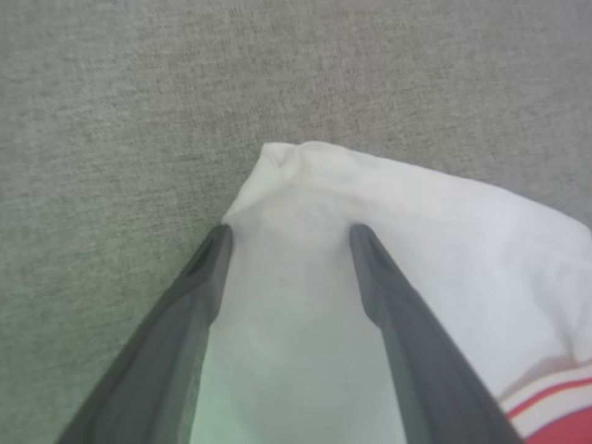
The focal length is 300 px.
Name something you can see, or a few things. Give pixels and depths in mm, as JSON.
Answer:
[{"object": "sleeve", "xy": [463, 246], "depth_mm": 114}]

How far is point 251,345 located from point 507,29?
0.514 feet

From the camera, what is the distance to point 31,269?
3.58 inches

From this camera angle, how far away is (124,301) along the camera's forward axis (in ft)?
0.312

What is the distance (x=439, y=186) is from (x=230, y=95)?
0.267 ft

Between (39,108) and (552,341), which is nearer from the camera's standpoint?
(39,108)

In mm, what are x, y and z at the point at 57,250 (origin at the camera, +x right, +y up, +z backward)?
(-73, -9, -92)

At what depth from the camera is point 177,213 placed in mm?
97

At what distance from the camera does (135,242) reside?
3.74 inches

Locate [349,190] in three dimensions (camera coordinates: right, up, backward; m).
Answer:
(0.019, 0.011, -0.106)

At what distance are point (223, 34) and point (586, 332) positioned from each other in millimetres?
188

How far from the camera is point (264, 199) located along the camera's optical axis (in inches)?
4.03

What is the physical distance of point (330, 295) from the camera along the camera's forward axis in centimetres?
10.6

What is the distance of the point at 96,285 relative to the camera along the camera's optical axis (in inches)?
3.69

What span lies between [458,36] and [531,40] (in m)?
0.035

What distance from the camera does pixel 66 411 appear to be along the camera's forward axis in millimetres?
93

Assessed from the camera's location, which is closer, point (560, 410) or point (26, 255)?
point (26, 255)
